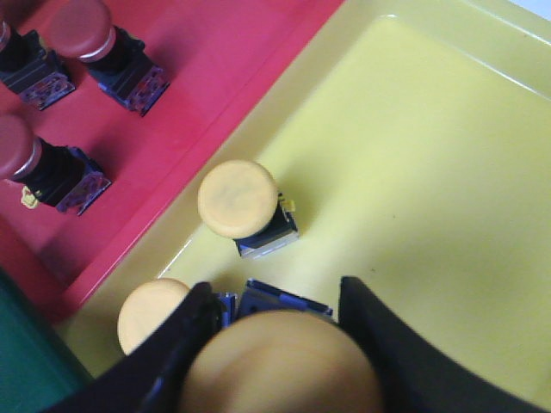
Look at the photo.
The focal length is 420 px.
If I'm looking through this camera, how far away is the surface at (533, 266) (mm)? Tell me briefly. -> The surface at (533, 266) has a depth from the camera of 230 mm.
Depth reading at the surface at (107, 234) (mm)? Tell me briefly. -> The surface at (107, 234) appears at a camera distance of 285 mm.
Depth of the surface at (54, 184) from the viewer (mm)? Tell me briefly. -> Relative to the camera, the surface at (54, 184) sits at a depth of 259 mm.
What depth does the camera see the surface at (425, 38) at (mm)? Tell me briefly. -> The surface at (425, 38) lies at roughly 281 mm from the camera.
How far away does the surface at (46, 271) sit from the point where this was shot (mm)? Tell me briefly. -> The surface at (46, 271) lies at roughly 281 mm from the camera.
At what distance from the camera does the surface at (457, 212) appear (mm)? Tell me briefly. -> The surface at (457, 212) appears at a camera distance of 246 mm.
